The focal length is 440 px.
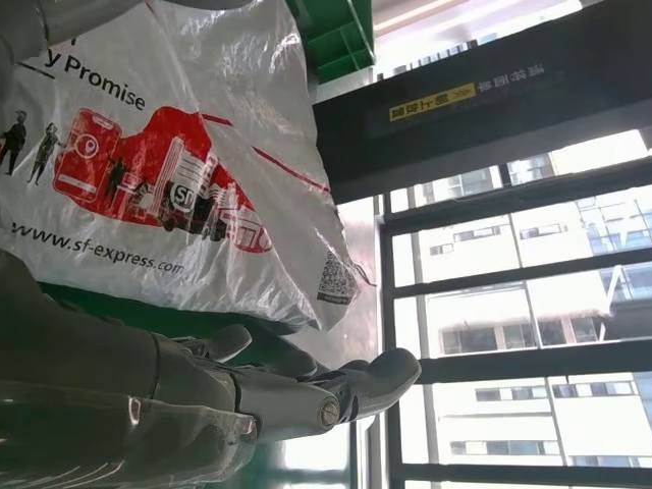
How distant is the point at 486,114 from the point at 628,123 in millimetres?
111

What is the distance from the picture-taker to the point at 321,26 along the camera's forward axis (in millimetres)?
613

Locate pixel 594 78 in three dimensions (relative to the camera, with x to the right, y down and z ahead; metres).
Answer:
(0.226, -0.140, 0.385)

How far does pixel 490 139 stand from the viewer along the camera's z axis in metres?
0.409

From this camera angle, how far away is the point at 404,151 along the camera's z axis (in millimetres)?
442

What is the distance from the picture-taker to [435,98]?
1.501ft

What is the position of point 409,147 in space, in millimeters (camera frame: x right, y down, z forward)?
(81, -96, 443)

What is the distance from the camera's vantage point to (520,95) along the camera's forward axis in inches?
16.31

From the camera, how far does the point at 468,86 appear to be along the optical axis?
1.465 feet

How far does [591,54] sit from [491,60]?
87 millimetres

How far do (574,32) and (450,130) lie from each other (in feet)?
0.448

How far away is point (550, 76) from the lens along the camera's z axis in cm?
40.7

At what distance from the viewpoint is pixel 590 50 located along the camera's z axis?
1.303 feet

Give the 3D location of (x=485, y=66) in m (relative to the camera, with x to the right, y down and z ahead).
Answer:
(0.158, -0.177, 0.449)

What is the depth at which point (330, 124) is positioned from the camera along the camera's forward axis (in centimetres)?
50.6
